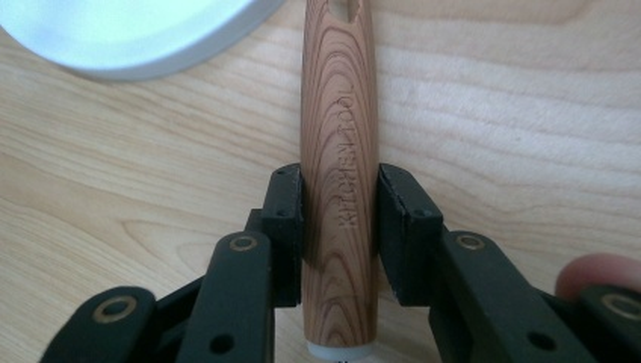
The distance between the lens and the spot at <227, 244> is 7.1 centimeters.
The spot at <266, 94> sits 12.9 centimeters from the camera.
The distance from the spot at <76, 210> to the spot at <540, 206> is 19.2 centimeters.
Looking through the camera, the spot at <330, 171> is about 8.9 centimeters away.
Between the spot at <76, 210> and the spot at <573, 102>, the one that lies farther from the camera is the spot at <76, 210>.
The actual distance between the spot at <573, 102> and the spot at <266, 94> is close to 10.4 centimeters.
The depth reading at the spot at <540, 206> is 10.4 centimeters.
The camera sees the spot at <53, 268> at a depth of 15.8 centimeters.
